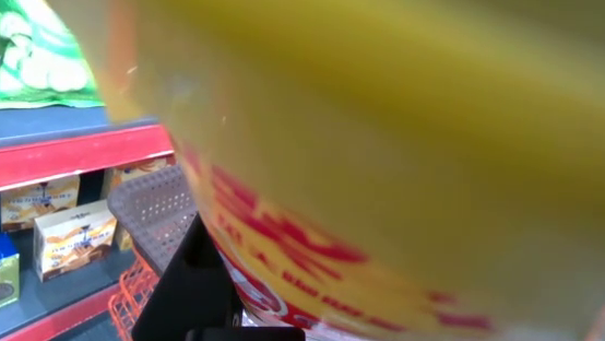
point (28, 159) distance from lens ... 336 mm.
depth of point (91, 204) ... 613 mm.
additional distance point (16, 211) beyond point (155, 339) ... 529 mm.
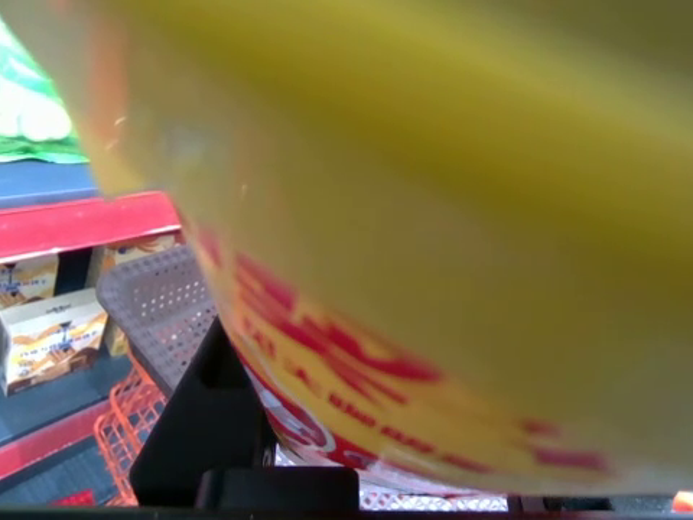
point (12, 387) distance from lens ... 606 mm.
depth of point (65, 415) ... 638 mm.
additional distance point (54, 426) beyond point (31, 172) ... 255 mm.
